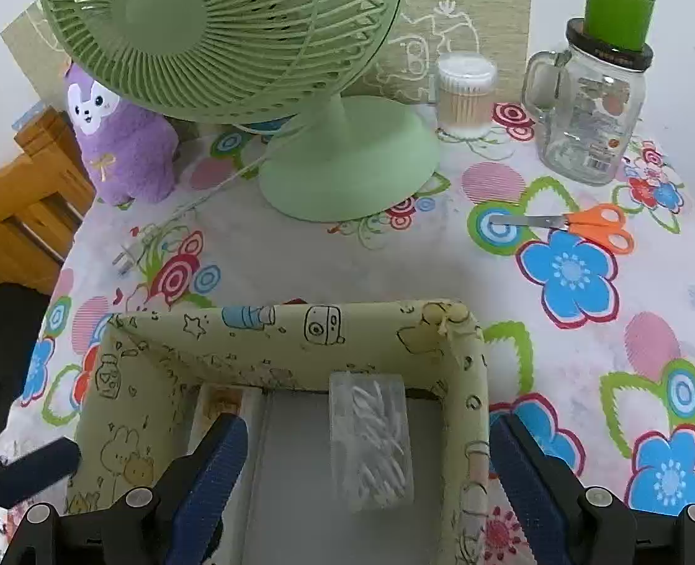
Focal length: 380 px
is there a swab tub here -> Yep.
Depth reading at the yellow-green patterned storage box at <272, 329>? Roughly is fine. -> 0.17 m.
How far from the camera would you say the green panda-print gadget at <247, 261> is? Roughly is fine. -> I'd need a view that shows the green panda-print gadget, and this one doesn't.
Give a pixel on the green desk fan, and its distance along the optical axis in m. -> <272, 49>, 0.16 m
